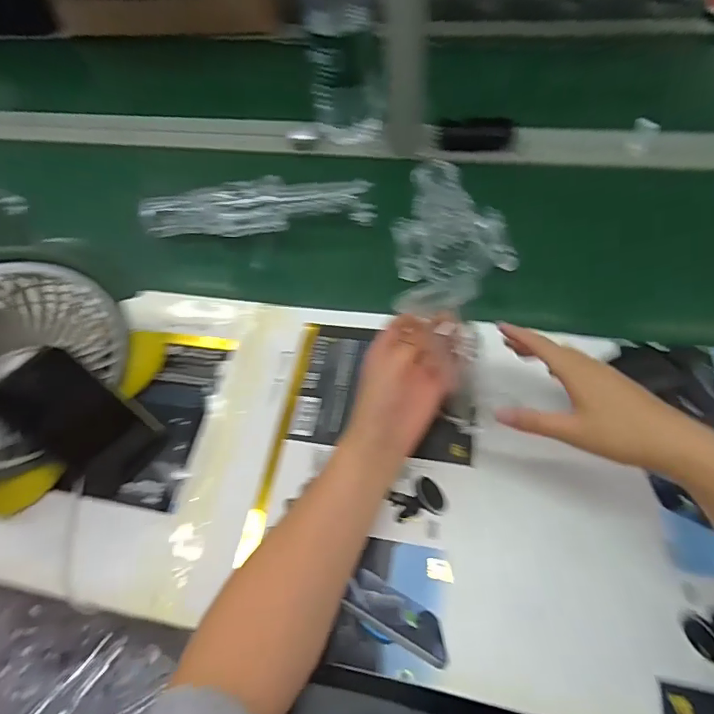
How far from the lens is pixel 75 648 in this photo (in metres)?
0.58

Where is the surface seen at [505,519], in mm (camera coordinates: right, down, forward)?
(138, 151, 449)

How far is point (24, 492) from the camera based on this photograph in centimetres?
45.6

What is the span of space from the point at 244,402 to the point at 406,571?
0.23m

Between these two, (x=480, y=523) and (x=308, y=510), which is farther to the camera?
(x=480, y=523)

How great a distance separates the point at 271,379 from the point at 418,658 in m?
0.28

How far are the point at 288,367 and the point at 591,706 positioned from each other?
0.39 m

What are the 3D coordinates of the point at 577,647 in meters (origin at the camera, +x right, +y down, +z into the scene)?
(0.181, 0.238, 0.401)

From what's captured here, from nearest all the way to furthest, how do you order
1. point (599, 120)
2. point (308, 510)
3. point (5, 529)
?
point (308, 510) → point (5, 529) → point (599, 120)

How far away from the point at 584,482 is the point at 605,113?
42.70 inches

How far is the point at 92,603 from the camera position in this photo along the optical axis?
1.335 feet

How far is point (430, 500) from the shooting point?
0.44 m

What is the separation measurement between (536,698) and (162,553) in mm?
344

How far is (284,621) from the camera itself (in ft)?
1.13

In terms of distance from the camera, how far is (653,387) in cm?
48.3

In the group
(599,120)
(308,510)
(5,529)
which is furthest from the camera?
(599,120)

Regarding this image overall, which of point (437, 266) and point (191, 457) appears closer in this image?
point (191, 457)

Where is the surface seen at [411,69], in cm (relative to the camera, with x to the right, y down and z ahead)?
(7.2, -38.2, 61.7)

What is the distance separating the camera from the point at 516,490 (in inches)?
17.53

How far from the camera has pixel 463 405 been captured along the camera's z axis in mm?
466

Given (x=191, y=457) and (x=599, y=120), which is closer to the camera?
(x=191, y=457)

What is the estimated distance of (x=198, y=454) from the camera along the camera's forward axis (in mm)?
481

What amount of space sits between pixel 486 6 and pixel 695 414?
0.86 metres
